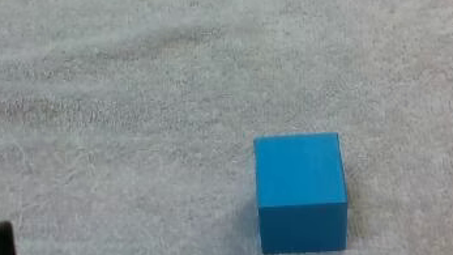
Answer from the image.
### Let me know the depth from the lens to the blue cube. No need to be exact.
From the viewpoint of this photo, the blue cube is 34 centimetres away.

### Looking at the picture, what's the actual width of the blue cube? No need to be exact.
The true width of the blue cube is 4 centimetres.

